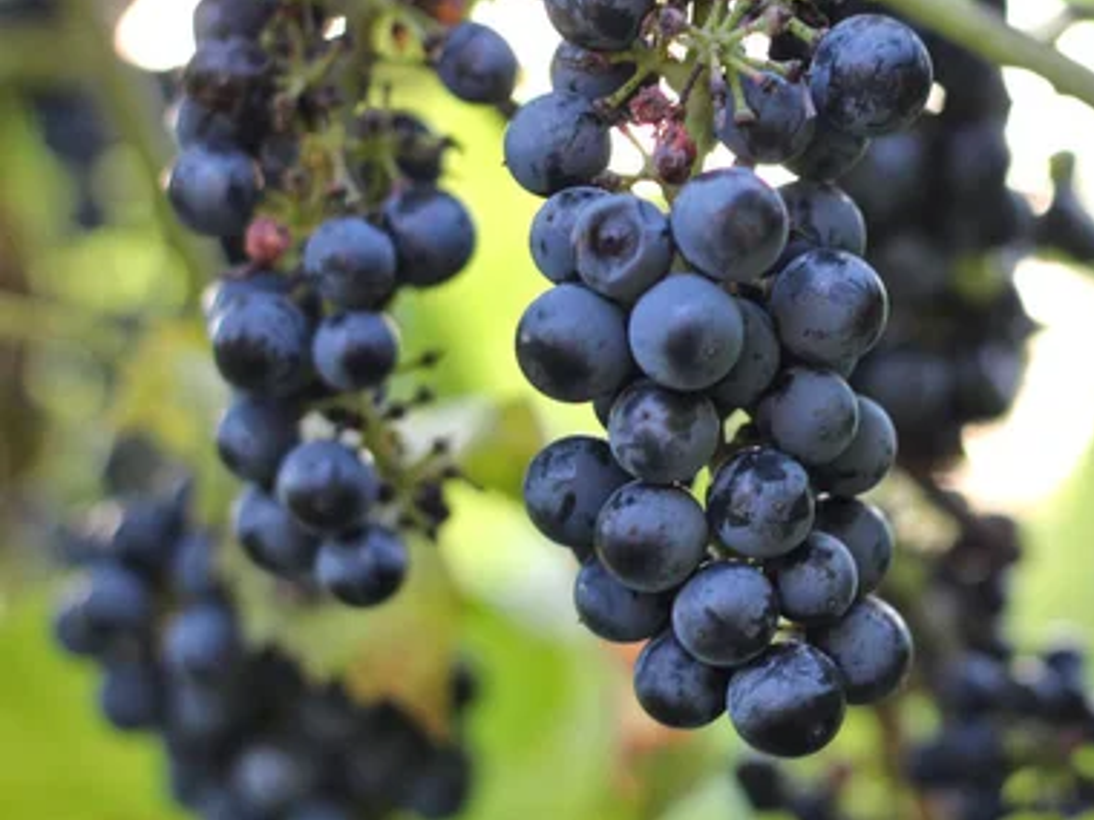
| real distance the grape cluster seen at <712, 323> to the dark purple grape seen at <870, 76> (centimeters) | 3.4 |
| real distance the single round grape seen at <827, 309> to pixel <603, 493> (centimeters) | 3.6 |
| real distance pixel <585, 263> to pixel <657, 58> (centimeters) | 2.7 |
| the dark purple grape seen at <870, 76> distance to camera (centimeters) | 35.3 |
| camera depth of the grape cluster seen at <712, 323> (centimeters) | 34.4 |
| depth at the single round grape seen at <827, 309> (centimeters) | 35.2 |
| depth of pixel <585, 263> (centimeters) | 35.4 |
